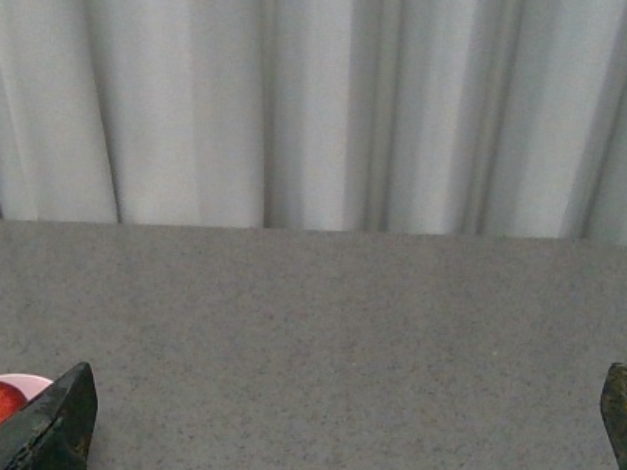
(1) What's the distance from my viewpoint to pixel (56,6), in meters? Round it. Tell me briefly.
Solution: The camera is separated from pixel (56,6) by 0.58 m.
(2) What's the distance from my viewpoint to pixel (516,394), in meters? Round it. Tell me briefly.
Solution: The camera is separated from pixel (516,394) by 0.50 m.
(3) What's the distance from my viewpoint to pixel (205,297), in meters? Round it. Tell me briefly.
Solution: The camera is separated from pixel (205,297) by 0.60 m.
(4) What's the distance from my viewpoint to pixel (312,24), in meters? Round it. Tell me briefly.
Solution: The camera is separated from pixel (312,24) by 0.62 m.
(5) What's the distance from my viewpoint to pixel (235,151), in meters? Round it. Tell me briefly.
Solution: The camera is separated from pixel (235,151) by 0.68 m.
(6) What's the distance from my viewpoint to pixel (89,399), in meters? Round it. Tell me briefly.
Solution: The camera is separated from pixel (89,399) by 0.10 m.
